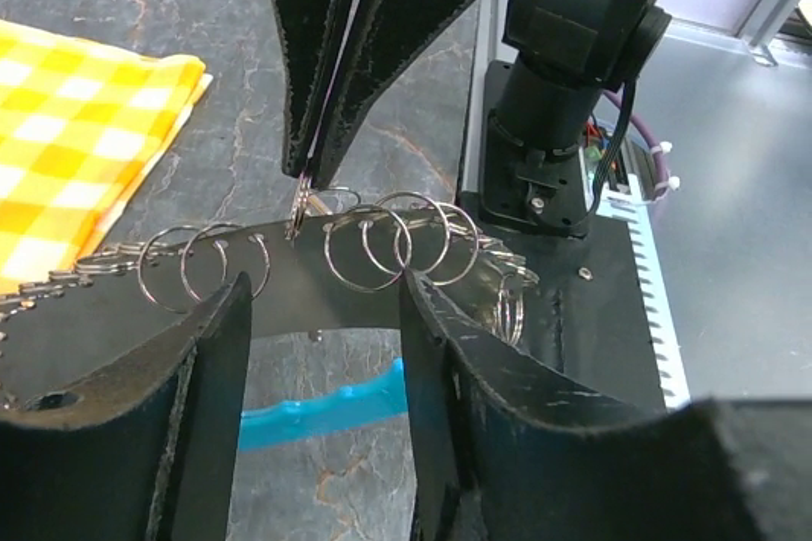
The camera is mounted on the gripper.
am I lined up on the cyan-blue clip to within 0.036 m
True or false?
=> False.
